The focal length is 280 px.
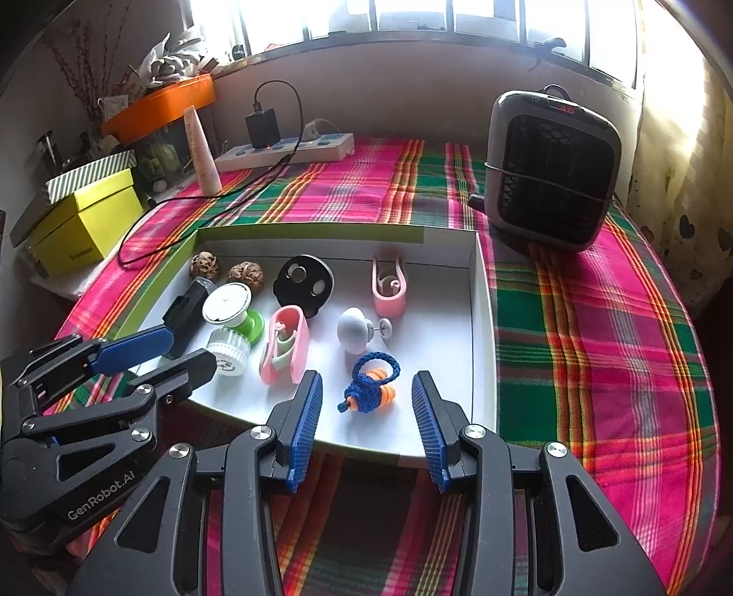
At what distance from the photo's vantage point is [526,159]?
171mm

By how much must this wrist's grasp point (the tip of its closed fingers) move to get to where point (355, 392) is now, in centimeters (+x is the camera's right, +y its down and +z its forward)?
(-0.5, 0.4, 0.2)

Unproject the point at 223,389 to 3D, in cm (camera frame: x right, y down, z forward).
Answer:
(-8.8, 5.1, 15.5)

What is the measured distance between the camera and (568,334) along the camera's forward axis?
6.19 inches

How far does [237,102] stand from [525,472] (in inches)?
28.24

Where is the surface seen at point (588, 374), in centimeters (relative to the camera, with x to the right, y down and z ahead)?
(14.5, 4.3, 13.6)

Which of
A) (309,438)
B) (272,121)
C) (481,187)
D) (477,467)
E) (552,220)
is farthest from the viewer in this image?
(272,121)

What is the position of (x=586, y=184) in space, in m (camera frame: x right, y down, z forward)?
(0.174, -0.096, 0.154)

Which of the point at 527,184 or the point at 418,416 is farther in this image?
the point at 527,184

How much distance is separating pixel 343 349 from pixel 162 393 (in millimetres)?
105

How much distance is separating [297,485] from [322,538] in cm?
6.9

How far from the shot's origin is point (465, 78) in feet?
1.17

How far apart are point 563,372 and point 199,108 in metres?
0.71

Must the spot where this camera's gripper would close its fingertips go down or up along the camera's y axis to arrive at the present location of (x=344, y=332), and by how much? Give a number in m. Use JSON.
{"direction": "up", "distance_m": 0.023}

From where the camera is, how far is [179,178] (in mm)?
454

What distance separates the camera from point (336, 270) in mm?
213

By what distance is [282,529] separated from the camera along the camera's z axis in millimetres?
103

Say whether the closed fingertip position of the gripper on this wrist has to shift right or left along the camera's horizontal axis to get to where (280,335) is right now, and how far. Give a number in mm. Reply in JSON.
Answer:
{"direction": "left", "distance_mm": 51}

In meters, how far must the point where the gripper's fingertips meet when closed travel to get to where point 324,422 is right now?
0.04

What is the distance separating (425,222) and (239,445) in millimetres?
236

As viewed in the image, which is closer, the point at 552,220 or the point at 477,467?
the point at 477,467

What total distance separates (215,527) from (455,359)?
0.17 metres

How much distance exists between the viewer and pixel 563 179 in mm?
163

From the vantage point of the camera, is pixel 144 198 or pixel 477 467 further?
pixel 144 198

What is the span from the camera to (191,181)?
0.45 meters

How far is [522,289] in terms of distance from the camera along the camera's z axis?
188 mm

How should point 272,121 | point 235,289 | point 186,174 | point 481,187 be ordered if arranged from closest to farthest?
1. point 235,289
2. point 481,187
3. point 272,121
4. point 186,174
